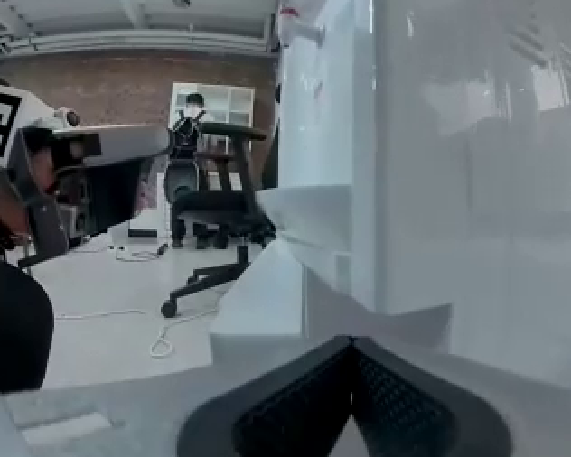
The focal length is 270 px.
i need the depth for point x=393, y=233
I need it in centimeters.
10.6 centimeters.
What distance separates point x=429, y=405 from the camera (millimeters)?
61 millimeters.
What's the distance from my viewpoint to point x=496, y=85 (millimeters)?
111 millimeters.
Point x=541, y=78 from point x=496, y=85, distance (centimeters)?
6.3 centimeters.
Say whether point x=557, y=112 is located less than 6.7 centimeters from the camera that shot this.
No.
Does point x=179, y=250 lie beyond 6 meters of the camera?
No.
